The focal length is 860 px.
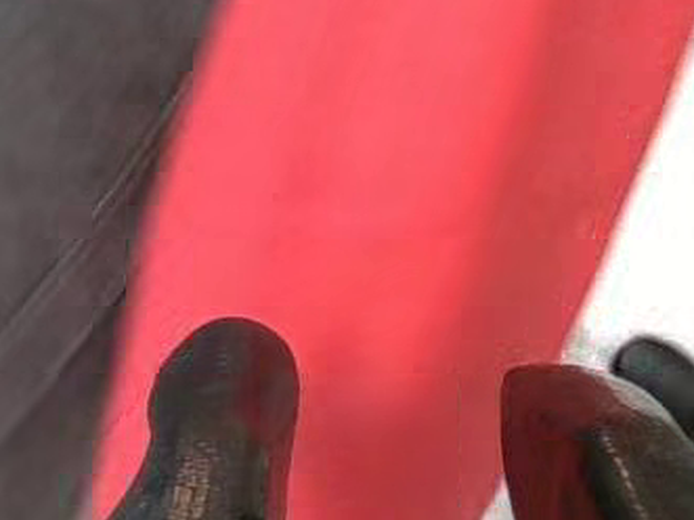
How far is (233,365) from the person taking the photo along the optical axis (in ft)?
0.28

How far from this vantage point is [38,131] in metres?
0.34

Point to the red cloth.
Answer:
(432, 154)

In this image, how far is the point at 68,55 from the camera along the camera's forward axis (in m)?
0.34

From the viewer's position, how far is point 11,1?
0.34m

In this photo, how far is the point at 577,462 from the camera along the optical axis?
0.07 m

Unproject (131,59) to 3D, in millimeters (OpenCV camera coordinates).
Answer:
(-89, -81, 354)

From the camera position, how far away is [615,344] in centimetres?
71.3

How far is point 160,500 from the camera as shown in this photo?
0.06 metres

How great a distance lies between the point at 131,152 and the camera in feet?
1.19
